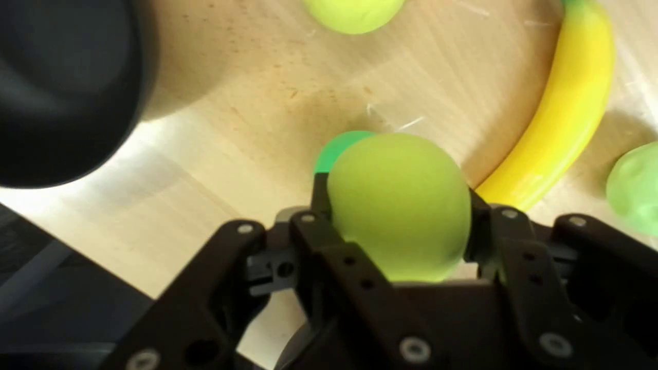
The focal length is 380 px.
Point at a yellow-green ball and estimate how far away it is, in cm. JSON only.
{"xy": [398, 231], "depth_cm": 13.5}
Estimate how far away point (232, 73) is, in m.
0.259
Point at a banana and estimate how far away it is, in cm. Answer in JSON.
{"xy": [570, 118], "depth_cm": 22.6}
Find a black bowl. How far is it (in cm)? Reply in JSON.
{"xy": [62, 146], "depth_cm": 26.1}
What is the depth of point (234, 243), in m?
0.111
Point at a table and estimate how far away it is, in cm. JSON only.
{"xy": [257, 93], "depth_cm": 26.3}
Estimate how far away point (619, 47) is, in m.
0.239
